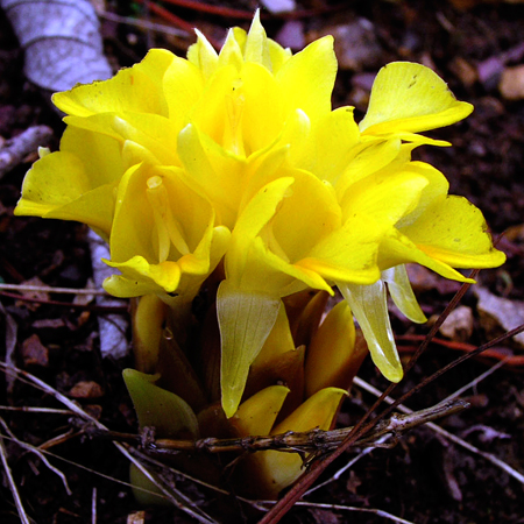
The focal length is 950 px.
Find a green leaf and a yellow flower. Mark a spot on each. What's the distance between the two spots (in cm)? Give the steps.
Green leaf: pixel (241, 337), depth ≈ 14.3 cm
Yellow flower: pixel (261, 188), depth ≈ 14.1 cm
Offset in the image plane ≈ 2.2 cm
Depth offset = 14.3 − 14.1 = 0.2 cm
Total distance = √(offset in the image plane² + depth offset²) = √(2.2² + 0.2²) = 2.2 cm
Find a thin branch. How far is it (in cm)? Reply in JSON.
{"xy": [296, 439], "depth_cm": 14.9}
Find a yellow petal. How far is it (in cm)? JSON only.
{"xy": [121, 90], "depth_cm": 15.1}
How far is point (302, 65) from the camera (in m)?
0.15
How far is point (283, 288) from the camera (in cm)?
14.4
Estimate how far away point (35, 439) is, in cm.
17.7
